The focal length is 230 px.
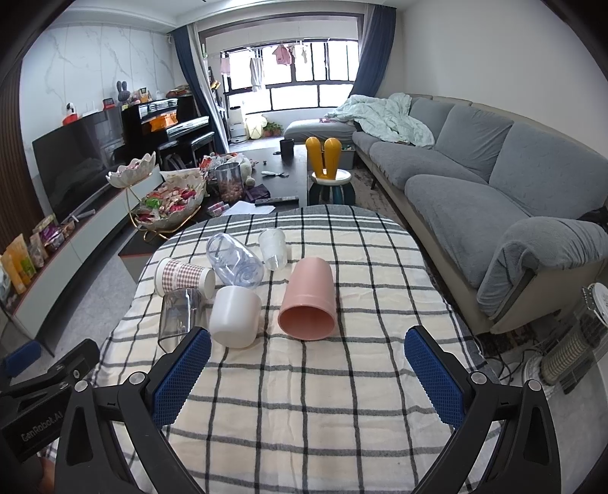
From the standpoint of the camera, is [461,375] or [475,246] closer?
[461,375]

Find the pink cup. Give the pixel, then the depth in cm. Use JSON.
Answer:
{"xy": [309, 300], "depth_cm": 27.1}

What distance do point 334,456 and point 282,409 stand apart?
84 millimetres

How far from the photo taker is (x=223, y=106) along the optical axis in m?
3.668

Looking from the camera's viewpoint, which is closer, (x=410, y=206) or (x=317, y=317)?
(x=317, y=317)

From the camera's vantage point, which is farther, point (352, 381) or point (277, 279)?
point (277, 279)

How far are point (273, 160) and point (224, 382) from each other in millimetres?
1294

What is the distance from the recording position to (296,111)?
401.7cm

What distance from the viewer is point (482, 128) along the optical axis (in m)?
1.044

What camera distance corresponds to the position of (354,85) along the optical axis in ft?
8.240

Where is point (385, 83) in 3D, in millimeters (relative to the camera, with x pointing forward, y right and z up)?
(2456, 1102, 2505)

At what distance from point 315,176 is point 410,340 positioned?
1.422 meters

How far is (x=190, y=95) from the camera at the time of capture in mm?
2452

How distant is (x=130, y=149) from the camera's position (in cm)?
176.8

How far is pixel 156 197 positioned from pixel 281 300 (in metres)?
0.675

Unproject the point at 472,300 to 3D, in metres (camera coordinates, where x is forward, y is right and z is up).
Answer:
(0.625, 0.541, -0.126)

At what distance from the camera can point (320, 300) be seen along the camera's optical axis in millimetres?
275

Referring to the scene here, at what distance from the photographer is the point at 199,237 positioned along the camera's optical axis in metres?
0.518
